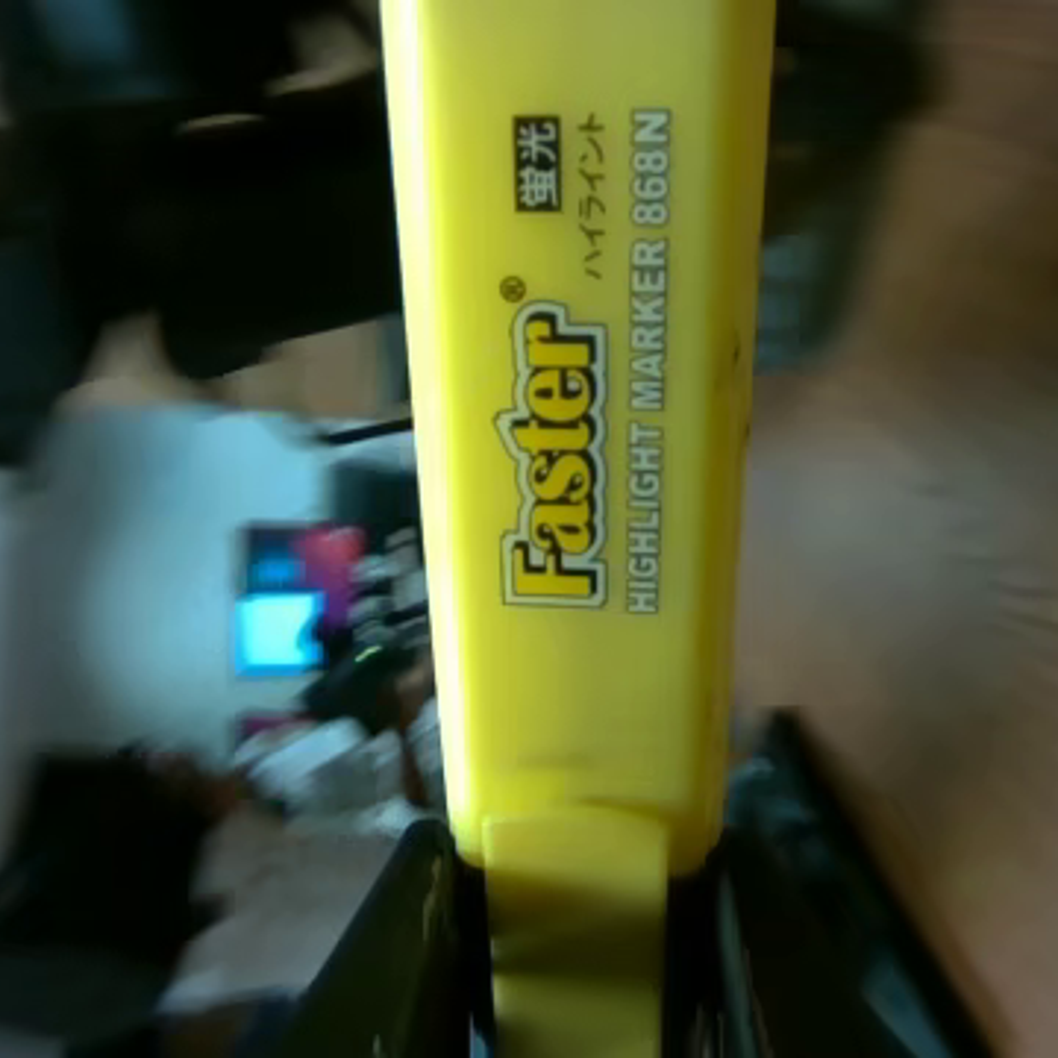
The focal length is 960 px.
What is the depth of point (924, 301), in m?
0.523
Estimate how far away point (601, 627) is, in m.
0.075
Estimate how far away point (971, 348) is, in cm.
48.3
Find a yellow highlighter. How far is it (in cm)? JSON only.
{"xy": [574, 104], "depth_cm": 6.2}
